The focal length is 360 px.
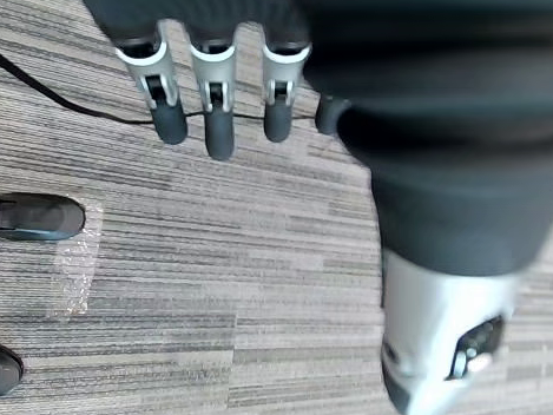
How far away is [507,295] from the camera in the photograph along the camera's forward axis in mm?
86

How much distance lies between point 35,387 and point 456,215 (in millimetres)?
644

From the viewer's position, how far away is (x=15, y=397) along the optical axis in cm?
49.8

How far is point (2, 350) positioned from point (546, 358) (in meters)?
1.354

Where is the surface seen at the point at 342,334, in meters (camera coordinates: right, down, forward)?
(0.138, 0.267, 0.762)

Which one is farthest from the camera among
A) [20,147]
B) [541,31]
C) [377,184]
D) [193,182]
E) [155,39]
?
[193,182]

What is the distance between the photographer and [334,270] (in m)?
0.759

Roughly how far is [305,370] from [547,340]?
84.0cm

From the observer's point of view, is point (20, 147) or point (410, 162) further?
point (20, 147)

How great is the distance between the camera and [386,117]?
6.8 cm

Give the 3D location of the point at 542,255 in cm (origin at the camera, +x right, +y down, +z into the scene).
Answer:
(79.2, 14.3, 111.7)

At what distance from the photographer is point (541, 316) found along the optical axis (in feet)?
3.602

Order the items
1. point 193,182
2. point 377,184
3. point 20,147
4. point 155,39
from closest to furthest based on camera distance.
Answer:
point 377,184 < point 155,39 < point 20,147 < point 193,182

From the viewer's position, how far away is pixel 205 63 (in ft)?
0.457

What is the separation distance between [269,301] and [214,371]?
15.9 centimetres

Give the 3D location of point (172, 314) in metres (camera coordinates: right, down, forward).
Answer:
(-0.178, 0.183, 0.604)

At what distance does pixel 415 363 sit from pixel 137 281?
55.6 cm

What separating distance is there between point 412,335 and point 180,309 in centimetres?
57.3

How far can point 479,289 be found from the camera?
7.9 centimetres

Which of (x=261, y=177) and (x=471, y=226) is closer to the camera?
(x=471, y=226)

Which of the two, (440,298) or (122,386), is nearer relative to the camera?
(440,298)

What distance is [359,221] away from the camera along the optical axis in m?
0.795

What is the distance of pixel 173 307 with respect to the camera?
605mm
